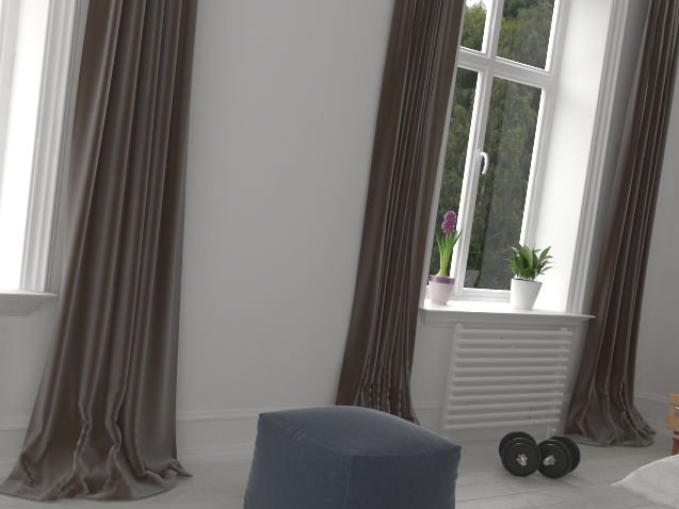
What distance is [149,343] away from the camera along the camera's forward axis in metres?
3.50

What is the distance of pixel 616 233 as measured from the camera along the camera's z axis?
5.32 metres

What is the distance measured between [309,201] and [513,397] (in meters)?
1.65

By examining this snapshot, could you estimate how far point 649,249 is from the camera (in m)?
5.54

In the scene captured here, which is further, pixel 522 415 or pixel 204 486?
pixel 522 415

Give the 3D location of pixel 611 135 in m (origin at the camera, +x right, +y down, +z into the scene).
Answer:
(1.50, -0.66, 5.35)

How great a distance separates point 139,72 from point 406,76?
1368 millimetres

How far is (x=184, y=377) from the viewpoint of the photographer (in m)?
3.76

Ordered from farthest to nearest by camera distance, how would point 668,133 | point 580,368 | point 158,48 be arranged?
point 668,133, point 580,368, point 158,48

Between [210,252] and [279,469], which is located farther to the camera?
[210,252]

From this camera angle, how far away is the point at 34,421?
3277mm

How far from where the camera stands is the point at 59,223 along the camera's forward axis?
3.34 metres

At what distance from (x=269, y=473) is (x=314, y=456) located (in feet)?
0.71

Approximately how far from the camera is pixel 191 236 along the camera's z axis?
370cm

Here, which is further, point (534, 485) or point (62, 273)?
point (534, 485)

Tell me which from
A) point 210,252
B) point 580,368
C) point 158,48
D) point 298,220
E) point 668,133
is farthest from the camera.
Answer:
point 668,133

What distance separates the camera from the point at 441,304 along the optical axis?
4.85 m

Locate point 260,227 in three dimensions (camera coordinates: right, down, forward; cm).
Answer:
(-33, -11, 391)

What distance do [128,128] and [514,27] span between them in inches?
107

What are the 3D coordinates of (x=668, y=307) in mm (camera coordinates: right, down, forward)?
(1962, 317, 5802)

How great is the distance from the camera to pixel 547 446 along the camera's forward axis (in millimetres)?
4373

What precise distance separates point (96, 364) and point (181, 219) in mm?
653

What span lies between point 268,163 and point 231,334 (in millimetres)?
724
